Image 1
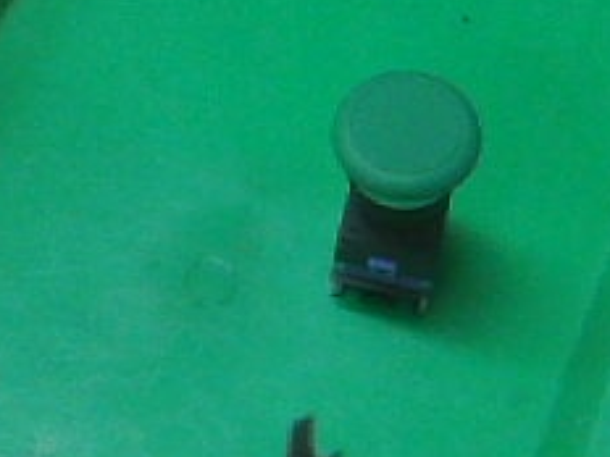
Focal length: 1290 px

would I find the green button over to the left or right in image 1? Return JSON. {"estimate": "right"}
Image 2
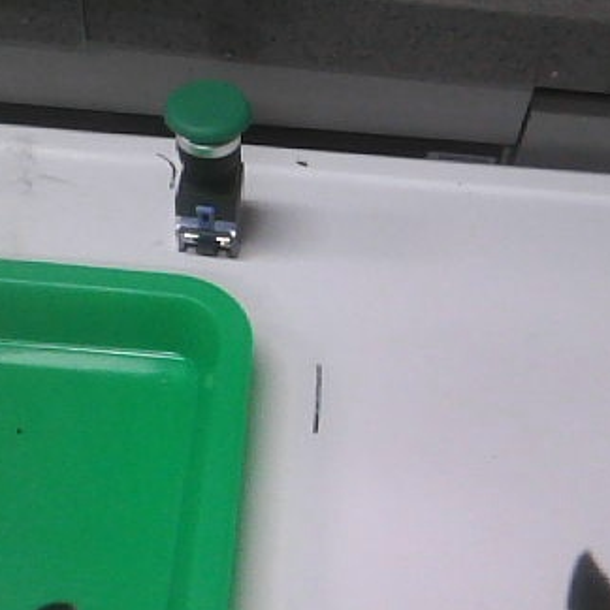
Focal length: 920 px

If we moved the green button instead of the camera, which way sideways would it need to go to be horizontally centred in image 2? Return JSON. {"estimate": "right"}
